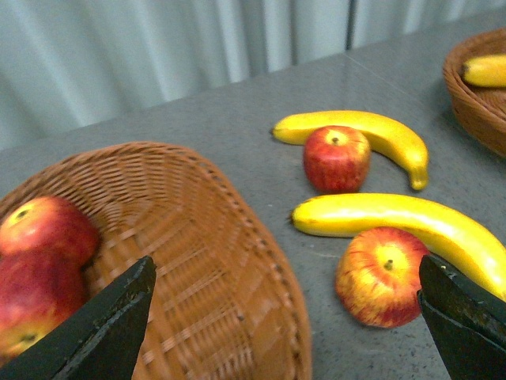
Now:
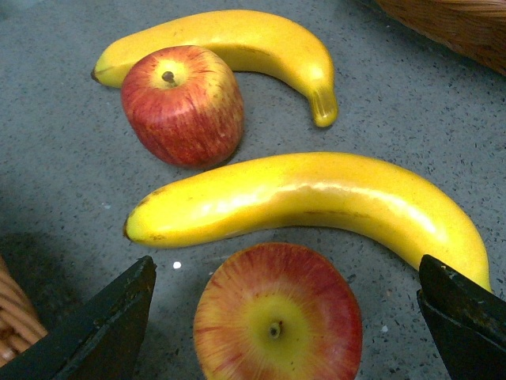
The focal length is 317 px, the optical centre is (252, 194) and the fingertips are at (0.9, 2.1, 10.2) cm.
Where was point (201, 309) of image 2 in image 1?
[353, 244]
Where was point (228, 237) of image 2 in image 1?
[347, 237]
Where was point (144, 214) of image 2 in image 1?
[307, 206]
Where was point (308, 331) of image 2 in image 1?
[408, 265]
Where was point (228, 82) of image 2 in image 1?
[369, 150]
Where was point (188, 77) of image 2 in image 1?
[347, 142]
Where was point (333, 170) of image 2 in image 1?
[425, 207]
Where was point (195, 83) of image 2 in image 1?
[352, 146]
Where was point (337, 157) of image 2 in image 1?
[428, 202]
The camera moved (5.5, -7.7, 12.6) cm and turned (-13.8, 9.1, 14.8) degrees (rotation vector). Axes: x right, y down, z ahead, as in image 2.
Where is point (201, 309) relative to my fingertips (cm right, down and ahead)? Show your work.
Same point in image 1: (353, 244)
Lens distortion: small
Without the rotation = (353, 244) rotated by (13.8, -9.1, -14.8) degrees = (299, 147)
Parallax in y = 147 − 309 = -162 px
Pixels from centre = 147 − 194 = -47 px
Depth = (focal length × move down − pixels from centre × move ahead) ÷ parallax = (317 × (-7.7) − (-47) × 12.6) ÷ (-162) = (-2440.9 − (-592.2)) ÷ (-162) = -1848.7 ÷ (-162) = 11.4 cm
Right of the camera = (x − centre x) × depth ÷ focal length = (201 − 252) × 11.4 ÷ 317 = -1.8 cm
Down from the camera = (y − centre y) × depth ÷ focal length = (309 − 194) × 11.4 ÷ 317 = 4.1 cm
Offset = (right, down, depth) − fingertips = (-1.8, 4.1, 11.4) − (0.9, 2.1, 10.2) = (-2.7, 2.0, 1.2) cm
Between the fingers? no
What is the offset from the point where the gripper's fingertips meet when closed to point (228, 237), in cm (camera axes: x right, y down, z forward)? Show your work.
Same point in image 1: (347, 237)
Lens distortion: small
Without the rotation = (347, 237) rotated by (13.8, -9.1, -14.8) degrees = (293, 142)
Parallax in y = 142 − 237 = -95 px
Pixels from centre = 142 − 194 = -52 px
Depth = (focal length × move down − pixels from centre × move ahead) ÷ parallax = (317 × (-7.7) − (-52) × 12.6) ÷ (-95) = (-2440.9 − (-655.2)) ÷ (-95) = -1785.7 ÷ (-95) = 18.8 cm
Right of the camera = (x − centre x) × depth ÷ focal length = (228 − 252) × 18.8 ÷ 317 = -1.4 cm
Down from the camera = (y − centre y) × depth ÷ focal length = (237 − 194) × 18.8 ÷ 317 = 2.6 cm
Offset = (right, down, depth) − fingertips = (-1.4, 2.6, 18.8) − (0.9, 2.1, 10.2) = (-2.3, 0.5, 8.6) cm
Between the fingers? no
